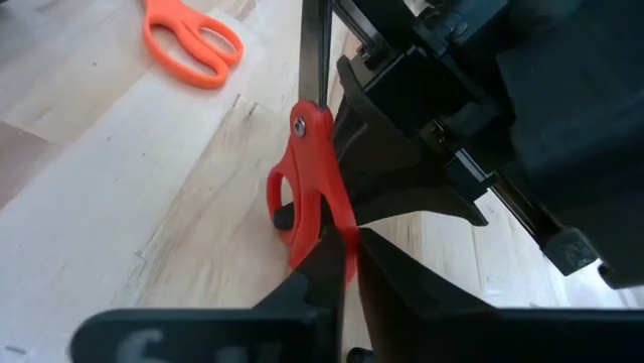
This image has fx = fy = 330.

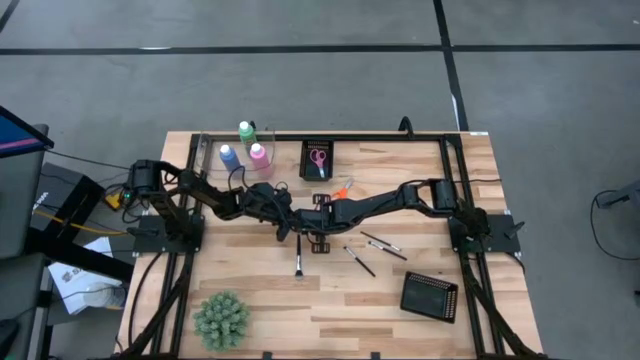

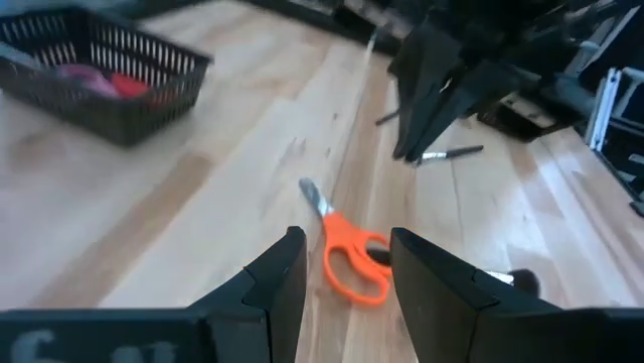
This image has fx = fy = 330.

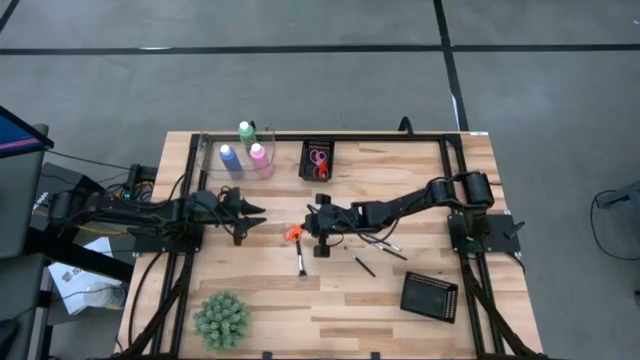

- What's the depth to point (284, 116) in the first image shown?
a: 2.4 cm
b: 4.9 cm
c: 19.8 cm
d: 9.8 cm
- c
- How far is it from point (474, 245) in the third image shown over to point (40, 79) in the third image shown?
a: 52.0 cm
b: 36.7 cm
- b
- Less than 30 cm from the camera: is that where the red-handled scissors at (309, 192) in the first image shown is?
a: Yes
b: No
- a
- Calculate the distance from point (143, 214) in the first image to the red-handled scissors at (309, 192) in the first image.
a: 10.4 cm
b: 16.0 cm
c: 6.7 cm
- c
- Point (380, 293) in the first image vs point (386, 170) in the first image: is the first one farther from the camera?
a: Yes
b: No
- b
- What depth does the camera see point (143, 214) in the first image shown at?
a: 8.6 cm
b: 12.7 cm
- b
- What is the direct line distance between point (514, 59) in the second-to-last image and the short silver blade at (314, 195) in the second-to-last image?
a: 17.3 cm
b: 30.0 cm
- a
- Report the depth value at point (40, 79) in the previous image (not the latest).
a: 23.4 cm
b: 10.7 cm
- a
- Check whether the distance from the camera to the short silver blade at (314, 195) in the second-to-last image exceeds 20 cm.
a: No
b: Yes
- b
